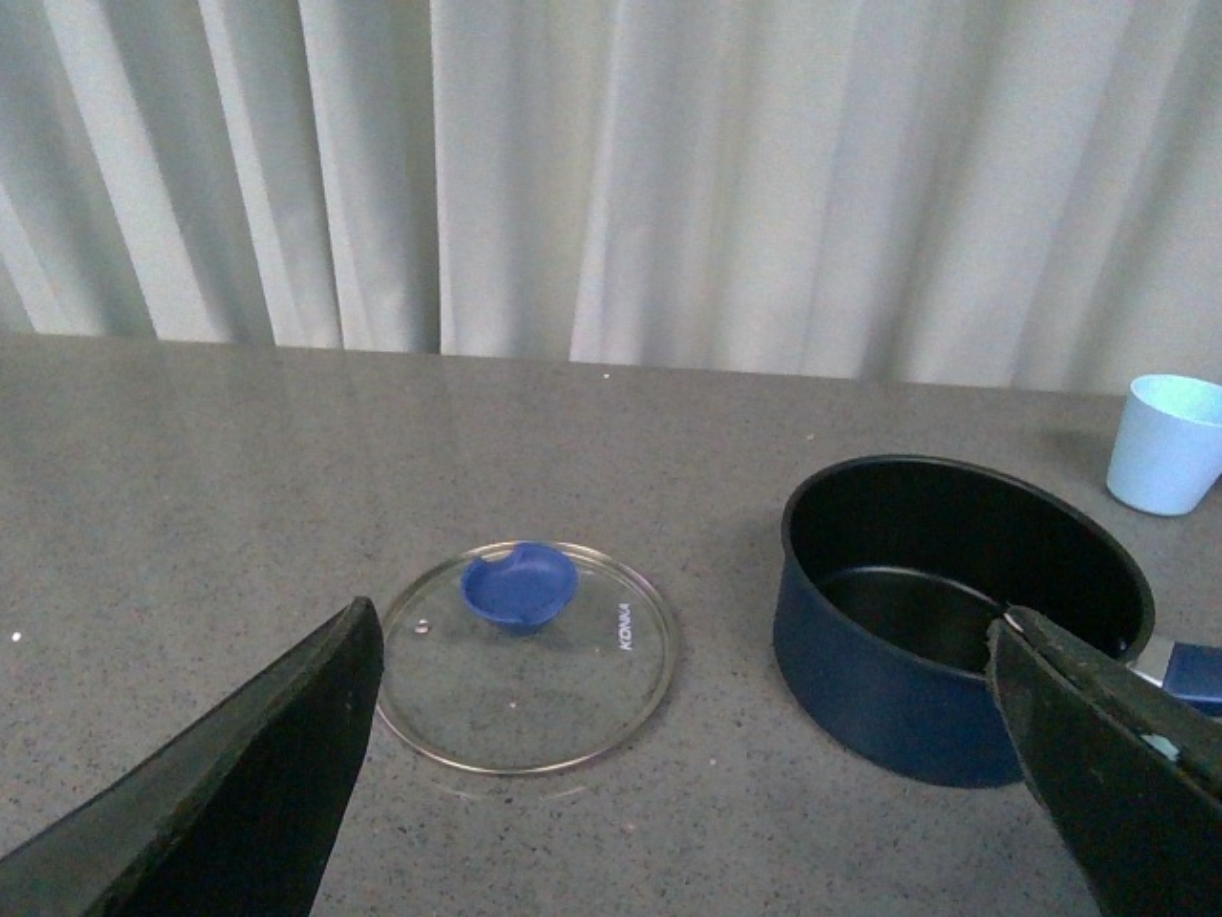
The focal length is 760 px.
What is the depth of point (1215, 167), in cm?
59.2
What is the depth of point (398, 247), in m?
0.699
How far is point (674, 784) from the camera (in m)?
0.348
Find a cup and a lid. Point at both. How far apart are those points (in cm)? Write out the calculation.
Cup: pixel (1165, 467), depth: about 51.7 cm
Lid: pixel (493, 688), depth: about 39.5 cm
Gap in the image plane: about 45.6 cm
Depth gap = 51.7 - 39.5 = 12.2 cm
Total distance = sqrt(gap in the image plane^2 + depth gap^2) = sqrt(45.6^2 + 12.2^2) = 47.2 cm
